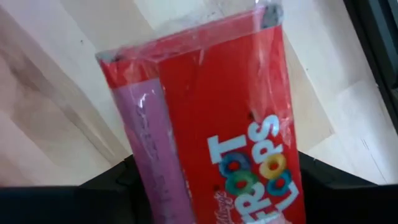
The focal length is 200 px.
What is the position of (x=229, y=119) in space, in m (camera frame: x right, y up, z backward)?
(0.009, -0.002, -0.056)

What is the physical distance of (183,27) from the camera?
15.5 cm

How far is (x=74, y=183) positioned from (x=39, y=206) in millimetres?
166

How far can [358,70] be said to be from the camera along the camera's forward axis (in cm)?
17.5

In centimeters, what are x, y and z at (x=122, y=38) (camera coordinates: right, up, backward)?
(-5.7, 5.5, -15.3)

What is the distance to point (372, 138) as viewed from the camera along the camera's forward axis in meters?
0.191

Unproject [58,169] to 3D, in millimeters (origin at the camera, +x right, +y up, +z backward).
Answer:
(-118, -50, -171)

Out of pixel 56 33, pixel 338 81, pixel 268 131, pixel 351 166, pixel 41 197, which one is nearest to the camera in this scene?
pixel 41 197

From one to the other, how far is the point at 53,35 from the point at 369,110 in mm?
273

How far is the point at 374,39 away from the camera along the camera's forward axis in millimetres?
159

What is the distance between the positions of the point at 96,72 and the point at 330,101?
0.656 feet

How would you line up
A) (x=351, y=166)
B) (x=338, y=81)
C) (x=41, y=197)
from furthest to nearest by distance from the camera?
1. (x=351, y=166)
2. (x=338, y=81)
3. (x=41, y=197)

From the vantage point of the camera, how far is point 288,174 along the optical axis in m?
0.061

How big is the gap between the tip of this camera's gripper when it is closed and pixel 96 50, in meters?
0.117

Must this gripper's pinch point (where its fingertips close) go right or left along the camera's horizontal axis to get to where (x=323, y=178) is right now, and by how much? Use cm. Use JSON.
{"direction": "right", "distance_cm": 2.8}

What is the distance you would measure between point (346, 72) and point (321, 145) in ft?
0.223

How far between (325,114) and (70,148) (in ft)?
0.732

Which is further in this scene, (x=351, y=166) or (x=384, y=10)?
(x=351, y=166)

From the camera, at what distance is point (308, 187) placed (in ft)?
0.213

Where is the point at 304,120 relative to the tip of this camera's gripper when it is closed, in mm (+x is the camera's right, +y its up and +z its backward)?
(86, 10, -72)

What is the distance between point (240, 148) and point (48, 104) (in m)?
0.165

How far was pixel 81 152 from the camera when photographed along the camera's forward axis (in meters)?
0.169

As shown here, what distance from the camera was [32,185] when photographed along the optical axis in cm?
17.3

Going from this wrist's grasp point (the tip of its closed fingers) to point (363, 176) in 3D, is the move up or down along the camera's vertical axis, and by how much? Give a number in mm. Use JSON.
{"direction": "down", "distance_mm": 47}

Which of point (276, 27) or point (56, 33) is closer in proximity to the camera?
point (276, 27)

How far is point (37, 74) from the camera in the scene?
153mm

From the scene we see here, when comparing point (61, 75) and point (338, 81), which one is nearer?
point (61, 75)
